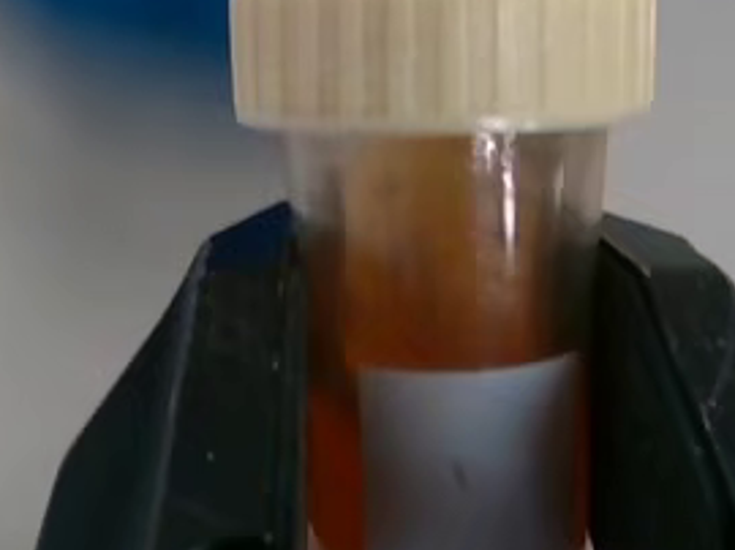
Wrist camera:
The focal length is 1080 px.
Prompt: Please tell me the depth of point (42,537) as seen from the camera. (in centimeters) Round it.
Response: ~7 cm

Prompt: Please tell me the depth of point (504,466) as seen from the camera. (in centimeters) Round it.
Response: ~8 cm

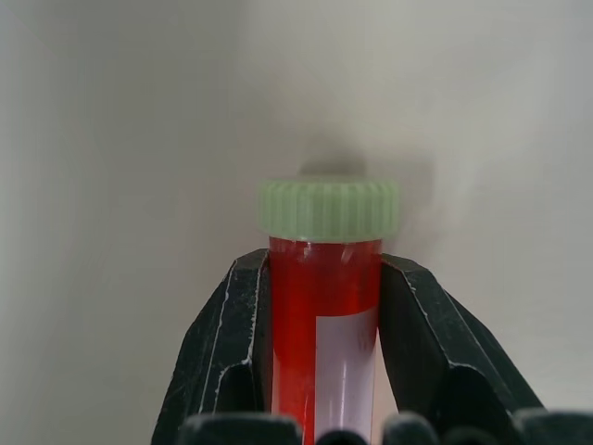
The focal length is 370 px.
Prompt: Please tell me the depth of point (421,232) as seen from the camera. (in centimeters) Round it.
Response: ~11 cm

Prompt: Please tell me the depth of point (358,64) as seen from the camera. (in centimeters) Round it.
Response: ~10 cm

